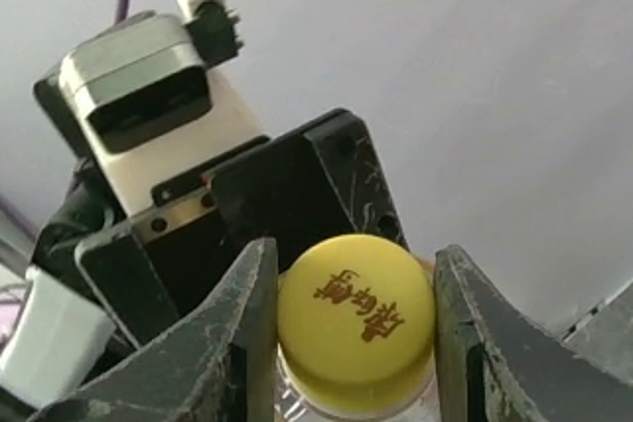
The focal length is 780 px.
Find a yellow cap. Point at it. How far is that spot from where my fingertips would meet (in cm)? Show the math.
Where the fingertips would meet: pixel (358, 261), depth ≈ 14.9 cm
Yellow cap: pixel (357, 294), depth ≈ 14.0 cm
Ahead = object depth − fingertip depth = 14.0 − 14.9 = -0.9 cm
Right of the fingertips ≈ 0.0 cm
Down from the fingertips ≈ 0.5 cm
Straight-line distance = √(ahead² + right² + down²) = √((-0.9)² + 0.0² + 0.5²) = 1.0 cm
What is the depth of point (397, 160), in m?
0.773
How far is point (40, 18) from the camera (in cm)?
73.8
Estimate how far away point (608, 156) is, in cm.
75.9
